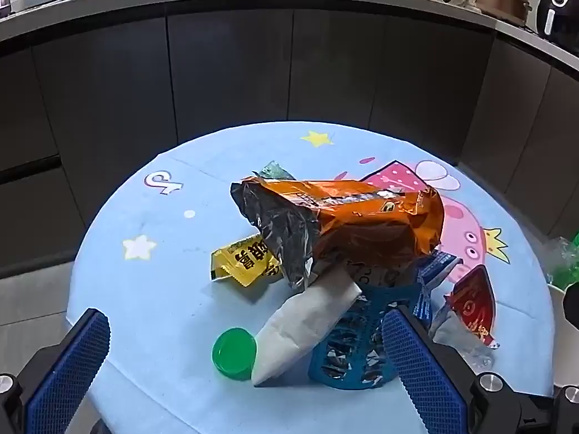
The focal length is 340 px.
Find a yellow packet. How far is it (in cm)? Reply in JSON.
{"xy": [244, 263], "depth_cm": 30.7}
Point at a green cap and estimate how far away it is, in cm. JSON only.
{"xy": [234, 353], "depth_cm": 25.6}
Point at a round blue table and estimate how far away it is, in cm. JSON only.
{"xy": [202, 425], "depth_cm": 21.8}
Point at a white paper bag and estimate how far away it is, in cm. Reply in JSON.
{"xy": [302, 319], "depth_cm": 22.0}
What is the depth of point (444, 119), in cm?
129.3
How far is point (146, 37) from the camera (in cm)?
72.5
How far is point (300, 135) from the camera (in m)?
0.54
